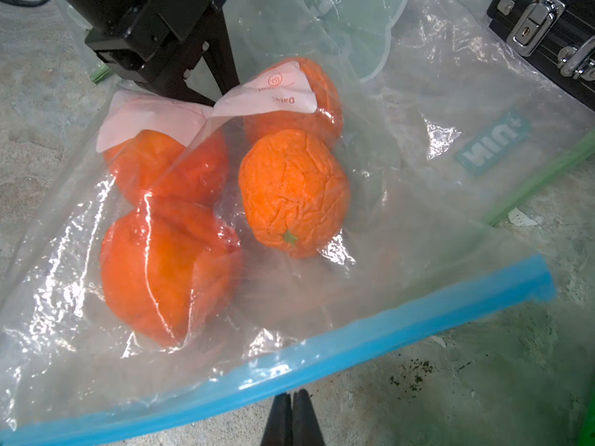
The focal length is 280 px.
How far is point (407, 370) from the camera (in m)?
0.169
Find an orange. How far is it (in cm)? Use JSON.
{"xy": [293, 182], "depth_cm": 14.4}
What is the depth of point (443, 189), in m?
0.216
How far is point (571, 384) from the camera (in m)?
0.165
